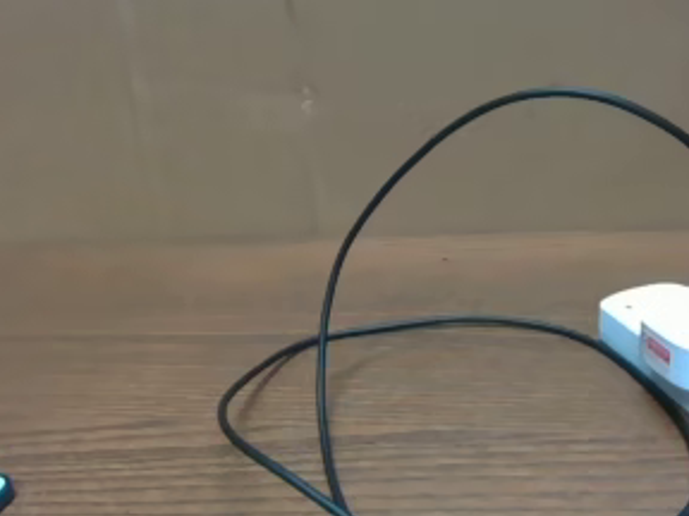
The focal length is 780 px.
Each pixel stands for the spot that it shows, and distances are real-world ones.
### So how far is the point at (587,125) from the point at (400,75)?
Roughly 5.7 inches

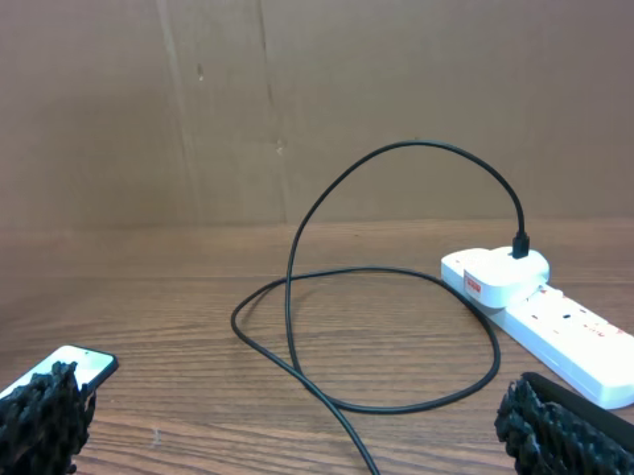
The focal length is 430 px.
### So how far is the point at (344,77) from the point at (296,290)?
Roughly 11.2 inches

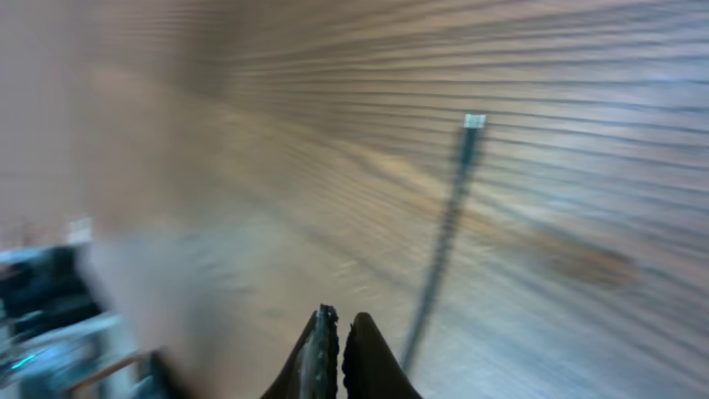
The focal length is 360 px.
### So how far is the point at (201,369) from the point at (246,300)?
Roughly 6.0 inches

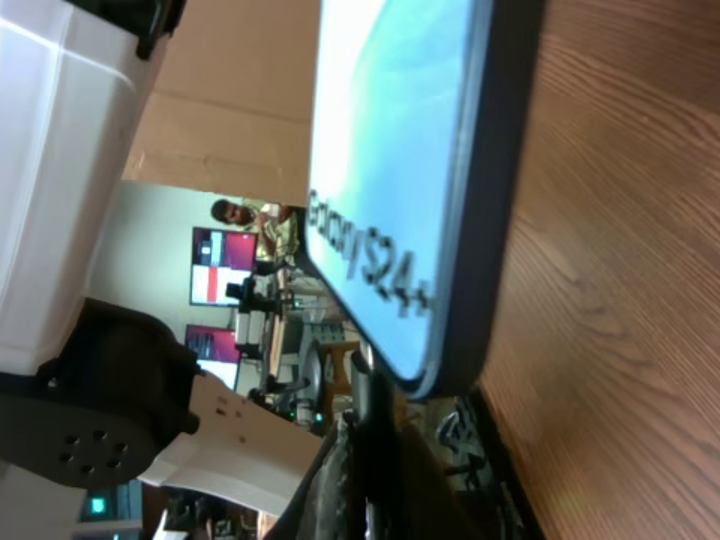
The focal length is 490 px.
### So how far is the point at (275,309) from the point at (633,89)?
Roughly 107.0 inches

